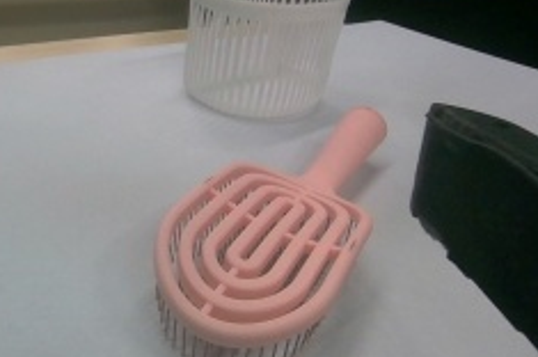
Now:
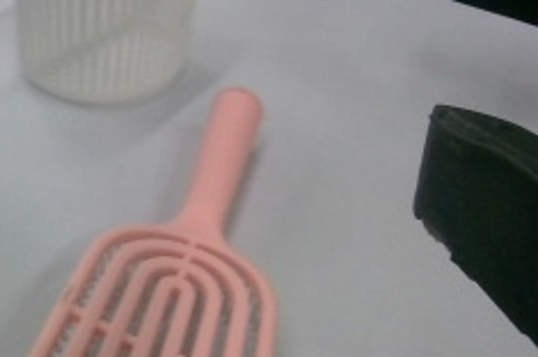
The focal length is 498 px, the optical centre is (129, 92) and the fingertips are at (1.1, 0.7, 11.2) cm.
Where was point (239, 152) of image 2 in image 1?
[359, 151]
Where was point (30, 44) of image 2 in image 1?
[194, 65]
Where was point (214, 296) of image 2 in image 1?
[320, 212]
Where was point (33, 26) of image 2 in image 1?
[197, 48]
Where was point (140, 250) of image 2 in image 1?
[259, 179]
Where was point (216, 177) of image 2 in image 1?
[336, 159]
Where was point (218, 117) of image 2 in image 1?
[345, 123]
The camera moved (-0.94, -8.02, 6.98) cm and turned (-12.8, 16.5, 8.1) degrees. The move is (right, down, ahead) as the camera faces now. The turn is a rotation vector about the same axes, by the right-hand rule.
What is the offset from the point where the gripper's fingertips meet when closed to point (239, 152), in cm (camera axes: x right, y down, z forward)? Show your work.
In image 1: (359, 151)
Lens distortion: small
With the camera's turn undone = (359, 151) rotated by (12.8, -16.5, -8.1) degrees = (200, 18)
Parallax in y = 18 − 152 = -134 px
Pixels from centre = 18 − 92 = -74 px
Depth = (focal length × move down − pixels from centre × move ahead) ÷ parallax = (498 × (-8.02) − (-74) × 6.98) ÷ (-134) = (-3993.96 − (-516.52)) ÷ (-134) = -3477.44 ÷ (-134) = 26.0 cm
Right of the camera = (x − centre x) × depth ÷ focal length = (239 − 129) × 26.0 ÷ 498 = 5.7 cm
Down from the camera = (y − centre y) × depth ÷ focal length = (152 − 92) × 26.0 ÷ 498 = 3.1 cm
Offset = (right, down, depth) − fingertips = (5.7, 3.1, 26.0) − (1.1, 0.7, 11.2) = (4.6, 2.4, 14.8) cm
Is that point where the fingertips would close? no
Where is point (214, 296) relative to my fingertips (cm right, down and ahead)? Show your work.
In image 1: (320, 212)
Lens distortion: small
With the camera's turn undone = (320, 212) rotated by (12.8, -16.5, -8.1) degrees = (171, 78)
Parallax in y = 78 − 296 = -218 px
Pixels from centre = 78 − 92 = -14 px
Depth = (focal length × move down − pixels from centre × move ahead) ÷ parallax = (498 × (-8.02) − (-14) × 6.98) ÷ (-218) = (-3993.96 − (-97.72)) ÷ (-218) = -3896.24 ÷ (-218) = 17.9 cm
Right of the camera = (x − centre x) × depth ÷ focal length = (214 − 129) × 17.9 ÷ 498 = 3.1 cm
Down from the camera = (y − centre y) × depth ÷ focal length = (296 − 92) × 17.9 ÷ 498 = 7.3 cm
Offset = (right, down, depth) − fingertips = (3.1, 7.3, 17.9) − (1.1, 0.7, 11.2) = (2.0, 6.6, 6.7) cm
Is that point where the fingertips would close? no
